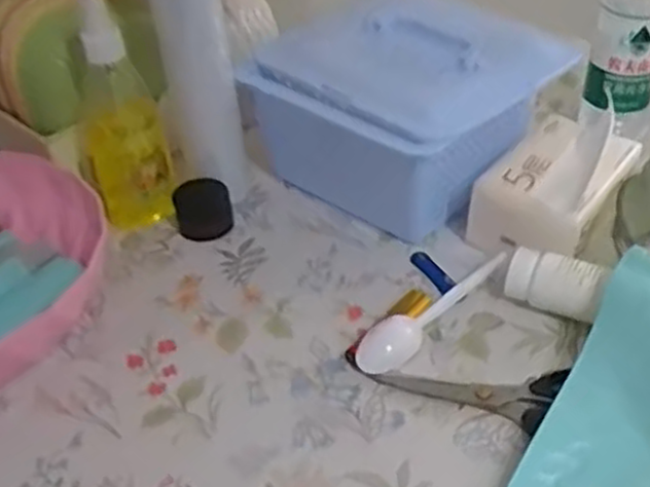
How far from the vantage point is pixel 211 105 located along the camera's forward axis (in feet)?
2.228

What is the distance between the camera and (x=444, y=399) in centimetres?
51.4

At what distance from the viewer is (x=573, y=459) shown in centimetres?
44.8

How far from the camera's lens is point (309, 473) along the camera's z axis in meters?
0.484

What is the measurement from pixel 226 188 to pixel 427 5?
0.230 m

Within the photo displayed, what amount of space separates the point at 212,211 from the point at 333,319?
0.156 metres

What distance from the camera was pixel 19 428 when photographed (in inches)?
20.90

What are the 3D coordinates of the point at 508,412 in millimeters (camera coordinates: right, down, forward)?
(119, 110, 499)

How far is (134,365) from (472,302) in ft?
0.805

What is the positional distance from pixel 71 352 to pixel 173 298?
0.081 m

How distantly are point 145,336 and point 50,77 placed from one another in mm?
251

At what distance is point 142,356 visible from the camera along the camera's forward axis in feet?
1.886

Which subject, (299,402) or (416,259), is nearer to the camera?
(299,402)

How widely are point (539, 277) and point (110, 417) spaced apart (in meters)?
0.308

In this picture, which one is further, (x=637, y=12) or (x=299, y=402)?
(x=637, y=12)

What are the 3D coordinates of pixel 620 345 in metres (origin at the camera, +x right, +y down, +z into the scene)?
(0.187, 0.065, 0.484)

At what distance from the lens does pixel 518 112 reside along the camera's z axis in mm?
634

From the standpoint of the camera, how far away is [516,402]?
0.502 m

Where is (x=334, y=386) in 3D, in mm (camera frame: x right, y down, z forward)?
(7, 97, 534)

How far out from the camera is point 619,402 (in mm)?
463
